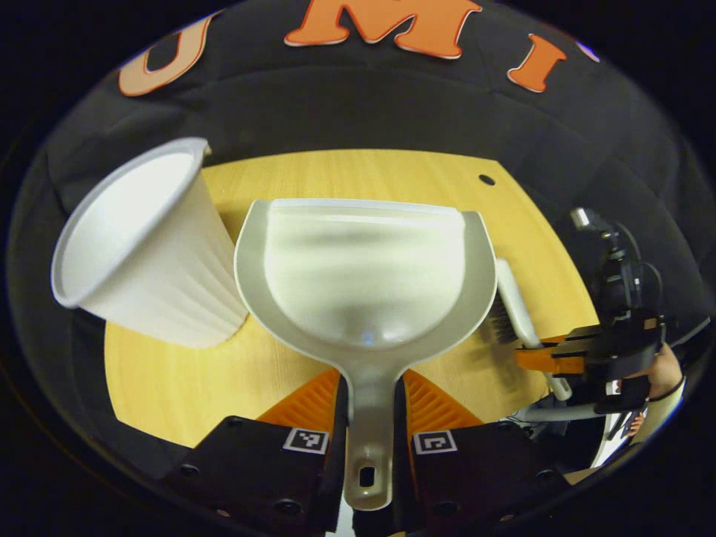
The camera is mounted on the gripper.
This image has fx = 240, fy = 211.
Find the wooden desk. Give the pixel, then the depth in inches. (368, 176), 19 inches
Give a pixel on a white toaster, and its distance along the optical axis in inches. No white toaster in this image.
